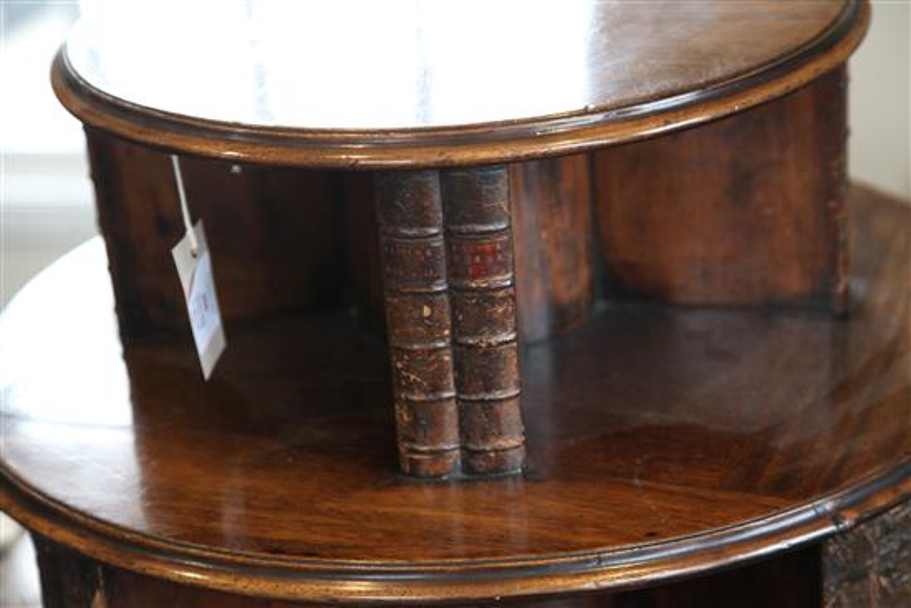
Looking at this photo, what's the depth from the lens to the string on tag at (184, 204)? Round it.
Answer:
around 1.9 metres
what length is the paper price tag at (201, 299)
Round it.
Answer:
around 0.1 metres
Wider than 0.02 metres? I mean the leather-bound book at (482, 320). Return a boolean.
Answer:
true
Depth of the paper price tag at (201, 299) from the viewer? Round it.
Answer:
around 1.9 metres
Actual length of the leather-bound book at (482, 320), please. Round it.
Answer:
around 0.2 metres
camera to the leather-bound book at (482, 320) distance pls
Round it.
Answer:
around 1.7 metres
